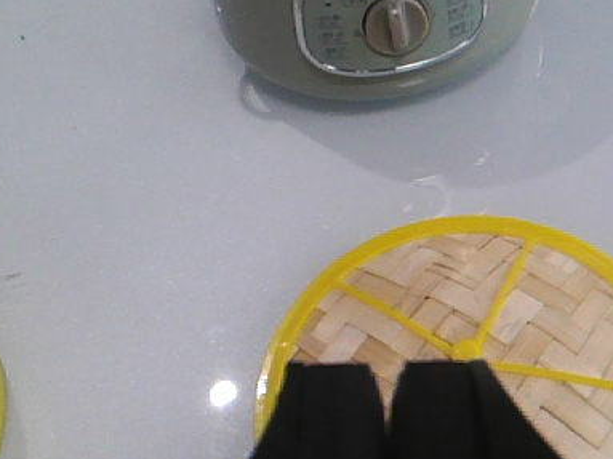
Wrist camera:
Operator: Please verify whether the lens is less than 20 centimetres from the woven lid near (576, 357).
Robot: No.
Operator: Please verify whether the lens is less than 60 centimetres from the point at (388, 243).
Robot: Yes.
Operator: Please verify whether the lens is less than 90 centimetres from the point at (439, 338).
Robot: Yes.
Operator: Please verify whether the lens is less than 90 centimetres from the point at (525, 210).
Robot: Yes.
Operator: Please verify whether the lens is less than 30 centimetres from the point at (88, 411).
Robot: No.
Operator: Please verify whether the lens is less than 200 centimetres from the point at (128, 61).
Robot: Yes.
